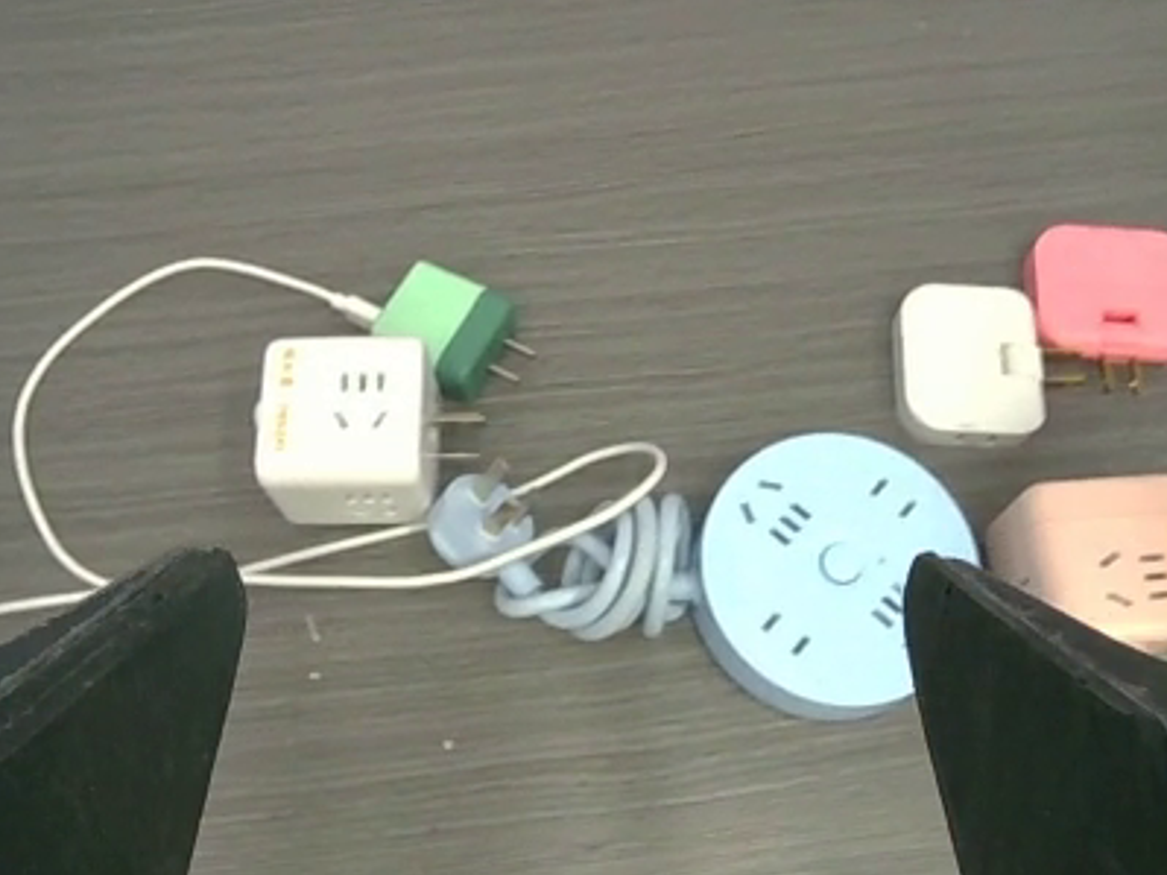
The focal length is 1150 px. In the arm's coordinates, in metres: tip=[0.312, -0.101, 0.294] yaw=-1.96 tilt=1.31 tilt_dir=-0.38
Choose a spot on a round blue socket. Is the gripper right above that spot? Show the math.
Round blue socket: pixel (814, 531)
Where the gripper would land: (587, 823)
Offset right in the picture ≈ 0.081 m
Offset up in the picture ≈ 0.095 m
Picture right, in the arm's axes = (cos(yaw), sin(yaw)) = (cos(-1.96), sin(-1.96)) = (-0.379, -0.925)
Picture up, in the arm's axes = (-sin(yaw), cos(yaw)) = (0.925, -0.379)
Move = offset right × picture right + offset up × picture up = 0.081 × (-0.379, -0.925) + 0.095 × (0.925, -0.379) = (0.057, -0.111) m
Target = tip + move = (0.312, -0.101) + (0.057, -0.111) = (0.369, -0.212) m
Length of the move = √(0.057² + (-0.111)²) = 0.125 m
Lined up (within 0.02 m)? 0.125 ≥ 0.02, so no
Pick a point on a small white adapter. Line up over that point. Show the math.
Small white adapter: pixel (969, 364)
Where the gripper would land: (587, 823)
Offset right in the picture ≈ 0.150 m
Offset up in the picture ≈ 0.169 m
Picture right, in the arm's axes = (cos(yaw), sin(yaw)) = (cos(-1.96), sin(-1.96)) = (-0.379, -0.925)
Picture up, in the arm's axes = (-sin(yaw), cos(yaw)) = (0.925, -0.379)
Move = offset right × picture right + offset up × picture up = 0.150 × (-0.379, -0.925) + 0.169 × (0.925, -0.379) = (0.099, -0.203) m
Target = tip + move = (0.312, -0.101) + (0.099, -0.203) = (0.411, -0.304) m
Length of the move = √(0.099² + (-0.203)²) = 0.226 m
Lined up before moving (within 0.02 m)? 0.226 ≥ 0.02, so no
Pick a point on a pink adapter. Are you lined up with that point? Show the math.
Pink adapter: pixel (1112, 291)
Where the gripper would land: (587, 823)
Offset right in the picture ≈ 0.212 m
Offset up in the picture ≈ 0.202 m
Picture right, in the arm's axes = (cos(yaw), sin(yaw)) = (cos(-1.96), sin(-1.96)) = (-0.379, -0.925)
Picture up, in the arm's axes = (-sin(yaw), cos(yaw)) = (0.925, -0.379)
Move = offset right × picture right + offset up × picture up = 0.212 × (-0.379, -0.925) + 0.202 × (0.925, -0.379) = (0.107, -0.273) m
Target = tip + move = (0.312, -0.101) + (0.107, -0.273) = (0.419, -0.374) m
Length of the move = √(0.107² + (-0.273)²) = 0.293 m
Lined up (within 0.02 m)? 0.293 ≥ 0.02, so no
